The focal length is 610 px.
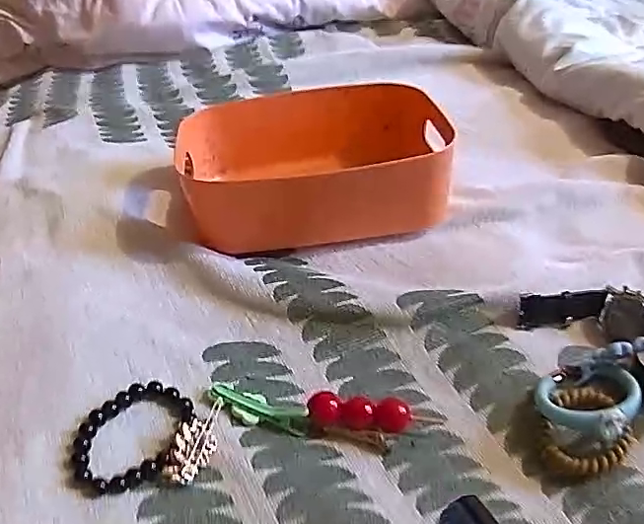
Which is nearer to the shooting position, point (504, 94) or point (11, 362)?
point (11, 362)

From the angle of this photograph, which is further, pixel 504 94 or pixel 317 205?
pixel 504 94

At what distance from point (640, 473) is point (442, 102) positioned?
485mm

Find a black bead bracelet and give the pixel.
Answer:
(141, 440)

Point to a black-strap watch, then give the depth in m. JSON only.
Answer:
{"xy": [609, 322], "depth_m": 0.361}

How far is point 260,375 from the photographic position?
342 millimetres

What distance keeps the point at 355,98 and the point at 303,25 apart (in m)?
0.40

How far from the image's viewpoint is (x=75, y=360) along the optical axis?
32.9cm

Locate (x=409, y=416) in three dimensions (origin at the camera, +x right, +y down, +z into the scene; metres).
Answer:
(0.047, 0.078, 0.305)

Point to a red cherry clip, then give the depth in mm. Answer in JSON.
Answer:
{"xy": [353, 415], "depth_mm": 306}

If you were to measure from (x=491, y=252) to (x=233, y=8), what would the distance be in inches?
21.37

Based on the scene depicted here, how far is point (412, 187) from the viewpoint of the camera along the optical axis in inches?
16.08

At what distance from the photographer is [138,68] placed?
0.76 m

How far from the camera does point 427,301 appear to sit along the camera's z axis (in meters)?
0.36

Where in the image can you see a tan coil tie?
(588, 463)

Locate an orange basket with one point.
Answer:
[319, 164]

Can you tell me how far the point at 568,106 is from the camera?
0.67 meters

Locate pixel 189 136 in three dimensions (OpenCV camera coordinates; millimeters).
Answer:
(-102, -101, 473)

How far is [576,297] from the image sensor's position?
1.182 feet

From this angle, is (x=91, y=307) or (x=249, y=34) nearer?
(x=91, y=307)

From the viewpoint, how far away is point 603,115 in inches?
23.82

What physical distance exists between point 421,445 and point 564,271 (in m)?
0.18
